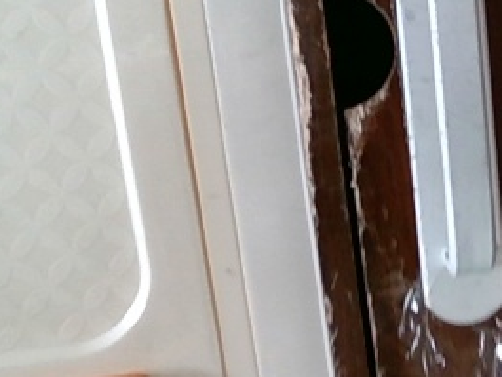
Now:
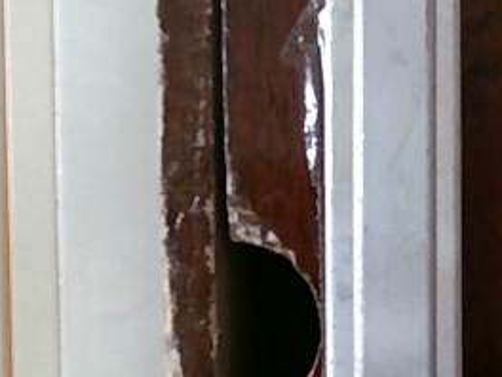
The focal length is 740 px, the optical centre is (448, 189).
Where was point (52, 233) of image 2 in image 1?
out of view
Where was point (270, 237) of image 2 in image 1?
out of view
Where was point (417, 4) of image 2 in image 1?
out of view
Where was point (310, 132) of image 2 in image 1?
out of view
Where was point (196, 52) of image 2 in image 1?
out of view
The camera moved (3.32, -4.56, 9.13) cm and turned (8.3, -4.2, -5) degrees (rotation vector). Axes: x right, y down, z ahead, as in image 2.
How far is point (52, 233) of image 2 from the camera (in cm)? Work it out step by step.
In image 1: out of view, so can't triangulate
Depth by eye: about 18.0 cm
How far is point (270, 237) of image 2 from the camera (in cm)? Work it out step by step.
In image 1: out of view, so can't triangulate
Depth by eye: about 17.0 cm
